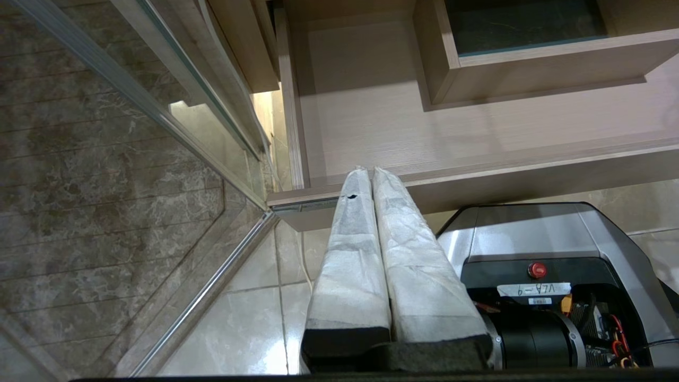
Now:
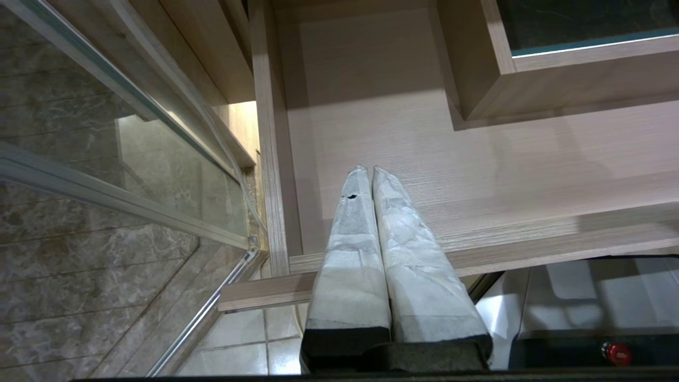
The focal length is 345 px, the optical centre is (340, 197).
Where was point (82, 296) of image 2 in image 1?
[131, 249]
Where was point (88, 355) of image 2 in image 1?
[138, 295]
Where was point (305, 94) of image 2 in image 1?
[313, 84]
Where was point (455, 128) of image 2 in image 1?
[424, 110]
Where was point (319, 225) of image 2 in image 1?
[324, 182]
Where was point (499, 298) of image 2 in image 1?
[456, 232]
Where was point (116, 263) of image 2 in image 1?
[158, 224]
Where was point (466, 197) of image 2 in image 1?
[431, 159]
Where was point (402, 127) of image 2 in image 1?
[385, 109]
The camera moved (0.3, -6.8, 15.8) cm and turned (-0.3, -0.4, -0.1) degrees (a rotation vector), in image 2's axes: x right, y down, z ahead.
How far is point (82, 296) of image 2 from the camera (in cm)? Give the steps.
In image 1: (131, 249)
Lens distortion: small
Corrected for the turn = (131, 249) rotated by (0.3, 0.4, 0.1) degrees = (134, 247)
Parallax in x = 134 - 82 = 52 px
Pixels from centre = 134 - 340 = -206 px
Depth = (focal length · move right - pixels from centre · move ahead) / parallax = (345 · 0.3 - (-206) · 15.8) / 52 = (103.5 - (-3254.8)) / 52 = 3358.3 / 52 = 64.6 cm
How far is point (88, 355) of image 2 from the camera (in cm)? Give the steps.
In image 1: (138, 295)
Lens distortion: small
Corrected for the turn = (138, 295) rotated by (0.3, 0.4, 0.1) degrees = (141, 292)
Parallax in y = 292 - 355 = -63 px
Pixels from centre = 292 - 197 = 95 px
Depth = (focal length · move down - pixels from centre · move ahead) / parallax = (345 · (-6.8) - 95 · 15.8) / (-63) = (-2346 - 1501) / (-63) = -3847 / (-63) = 61.1 cm
